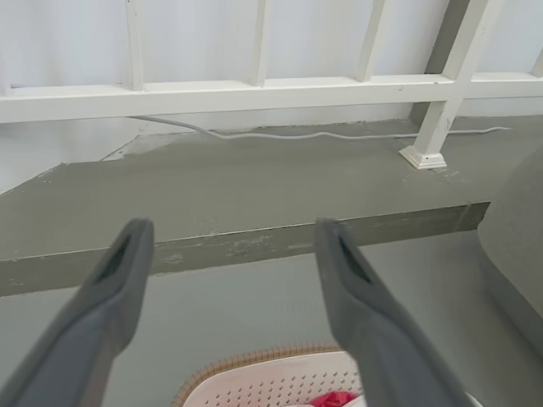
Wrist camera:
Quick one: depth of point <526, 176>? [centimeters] About 58.5 cm from the camera.
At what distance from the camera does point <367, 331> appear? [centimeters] The depth is 7.6 cm.
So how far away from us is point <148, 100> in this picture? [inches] Its depth is about 23.7 in.
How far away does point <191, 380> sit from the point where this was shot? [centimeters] Approximately 37.6 cm.
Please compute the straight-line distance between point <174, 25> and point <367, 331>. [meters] Best guess: 0.844 m.
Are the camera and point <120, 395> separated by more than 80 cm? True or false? false
